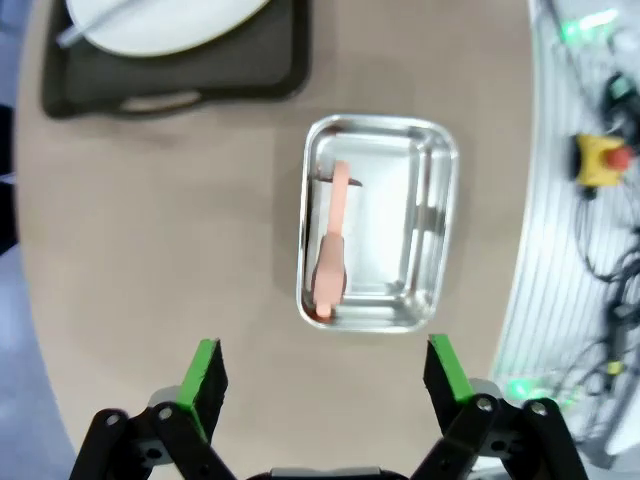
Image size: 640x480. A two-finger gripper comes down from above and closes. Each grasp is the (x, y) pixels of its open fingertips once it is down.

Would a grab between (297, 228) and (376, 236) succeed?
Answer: No

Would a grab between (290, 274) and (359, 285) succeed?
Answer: Yes

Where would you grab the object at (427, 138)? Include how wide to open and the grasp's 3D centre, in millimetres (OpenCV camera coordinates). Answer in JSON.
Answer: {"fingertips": [[291, 261], [362, 280]], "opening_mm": 53, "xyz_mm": [6, 18, 258]}

